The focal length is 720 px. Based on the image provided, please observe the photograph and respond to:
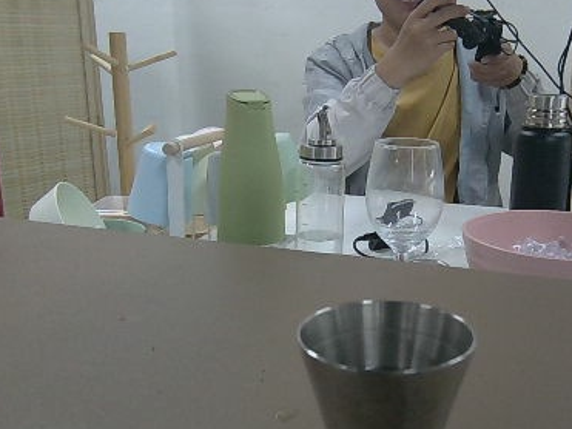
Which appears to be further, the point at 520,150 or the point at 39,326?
the point at 520,150

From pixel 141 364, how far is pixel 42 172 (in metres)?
1.58

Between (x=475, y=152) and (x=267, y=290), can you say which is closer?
(x=267, y=290)

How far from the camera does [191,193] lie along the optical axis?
0.86 metres

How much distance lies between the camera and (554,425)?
350 mm

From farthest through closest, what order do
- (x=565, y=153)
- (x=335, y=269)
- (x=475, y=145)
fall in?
(x=475, y=145) > (x=565, y=153) > (x=335, y=269)

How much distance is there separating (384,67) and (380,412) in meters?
1.07

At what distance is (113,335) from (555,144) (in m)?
0.58

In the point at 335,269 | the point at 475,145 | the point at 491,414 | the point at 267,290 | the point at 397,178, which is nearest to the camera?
the point at 491,414

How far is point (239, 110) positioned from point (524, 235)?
356 mm

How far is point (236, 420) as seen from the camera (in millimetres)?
367

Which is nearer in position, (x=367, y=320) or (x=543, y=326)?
(x=367, y=320)

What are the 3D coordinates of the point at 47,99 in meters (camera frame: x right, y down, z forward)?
(-0.594, -0.286, 1.893)

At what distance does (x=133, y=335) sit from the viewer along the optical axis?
18.79 inches

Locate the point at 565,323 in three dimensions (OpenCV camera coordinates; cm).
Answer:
(19.2, 7.5, 47.5)

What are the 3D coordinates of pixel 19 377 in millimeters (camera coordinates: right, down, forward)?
(-151, 93, 422)

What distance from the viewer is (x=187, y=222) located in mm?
846

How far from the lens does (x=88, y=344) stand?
1.518ft

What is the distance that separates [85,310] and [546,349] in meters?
0.32

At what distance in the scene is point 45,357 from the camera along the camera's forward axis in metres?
0.45

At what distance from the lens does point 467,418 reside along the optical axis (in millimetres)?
358

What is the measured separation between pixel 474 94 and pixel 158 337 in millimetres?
1090

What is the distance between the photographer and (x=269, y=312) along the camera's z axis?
0.51 meters
